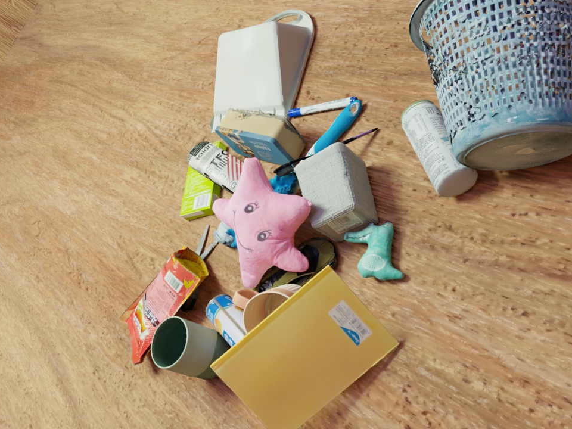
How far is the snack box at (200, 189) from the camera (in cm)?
111.2
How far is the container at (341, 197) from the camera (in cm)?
83.4
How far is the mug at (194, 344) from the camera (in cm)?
89.1
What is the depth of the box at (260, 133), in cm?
100.1
